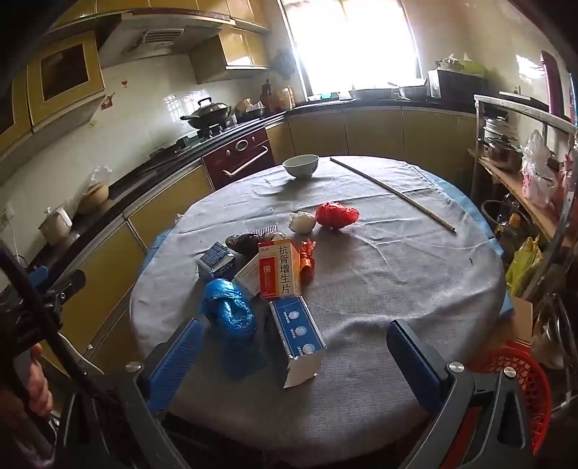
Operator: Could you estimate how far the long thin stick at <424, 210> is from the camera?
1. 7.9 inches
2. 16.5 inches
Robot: 2
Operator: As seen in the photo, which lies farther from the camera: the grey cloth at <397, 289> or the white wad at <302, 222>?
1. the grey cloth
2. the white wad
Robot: 2
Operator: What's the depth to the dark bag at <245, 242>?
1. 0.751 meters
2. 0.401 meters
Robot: 2
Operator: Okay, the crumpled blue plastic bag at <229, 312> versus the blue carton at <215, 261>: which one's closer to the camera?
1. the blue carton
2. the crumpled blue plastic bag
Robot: 2
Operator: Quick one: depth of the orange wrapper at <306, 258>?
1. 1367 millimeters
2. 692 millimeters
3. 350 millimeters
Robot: 3
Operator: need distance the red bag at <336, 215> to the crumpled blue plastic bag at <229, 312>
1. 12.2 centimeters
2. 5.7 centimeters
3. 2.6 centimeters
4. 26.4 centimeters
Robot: 4
